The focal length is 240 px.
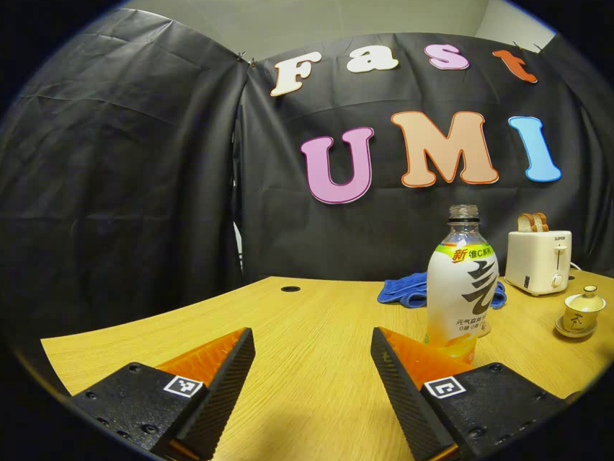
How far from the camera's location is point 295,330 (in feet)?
1.555

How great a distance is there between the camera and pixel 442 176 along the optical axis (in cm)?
73.2

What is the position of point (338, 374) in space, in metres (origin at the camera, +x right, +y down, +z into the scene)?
(0.046, 0.253, 0.291)

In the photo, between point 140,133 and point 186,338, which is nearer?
point 186,338

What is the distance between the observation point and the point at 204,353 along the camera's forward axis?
0.101m

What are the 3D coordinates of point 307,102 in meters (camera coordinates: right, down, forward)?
(-0.005, -0.726, 0.999)

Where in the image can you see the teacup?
[583, 310]

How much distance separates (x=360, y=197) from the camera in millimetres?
883

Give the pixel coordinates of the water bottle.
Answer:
(460, 284)

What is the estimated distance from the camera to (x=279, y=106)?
3.510ft

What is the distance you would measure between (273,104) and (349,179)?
0.674m

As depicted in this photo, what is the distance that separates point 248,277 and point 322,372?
86.8 cm

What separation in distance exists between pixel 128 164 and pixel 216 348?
1.049 m

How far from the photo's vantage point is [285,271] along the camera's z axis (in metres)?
1.018

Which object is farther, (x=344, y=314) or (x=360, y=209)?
(x=360, y=209)

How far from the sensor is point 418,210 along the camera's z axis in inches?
30.80

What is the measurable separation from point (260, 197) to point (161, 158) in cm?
53.9

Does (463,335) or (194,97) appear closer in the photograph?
(463,335)

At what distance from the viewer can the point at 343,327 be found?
474 mm
